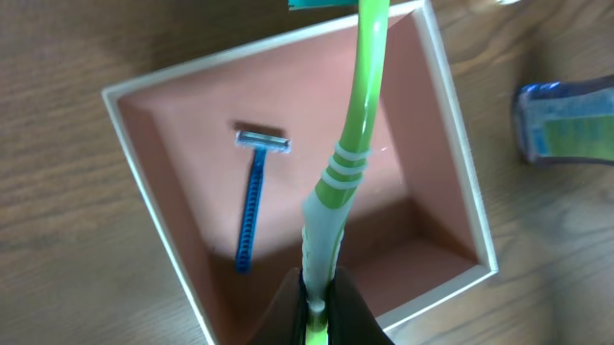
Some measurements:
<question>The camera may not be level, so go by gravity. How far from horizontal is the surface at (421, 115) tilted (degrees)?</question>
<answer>about 89°</answer>
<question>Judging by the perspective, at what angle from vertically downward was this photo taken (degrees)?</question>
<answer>about 14°</answer>
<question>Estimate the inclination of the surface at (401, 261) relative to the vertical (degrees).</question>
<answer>about 0°</answer>
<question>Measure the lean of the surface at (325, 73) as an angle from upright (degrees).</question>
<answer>about 90°</answer>
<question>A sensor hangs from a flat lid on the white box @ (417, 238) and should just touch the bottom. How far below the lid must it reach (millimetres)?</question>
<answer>about 88 millimeters</answer>
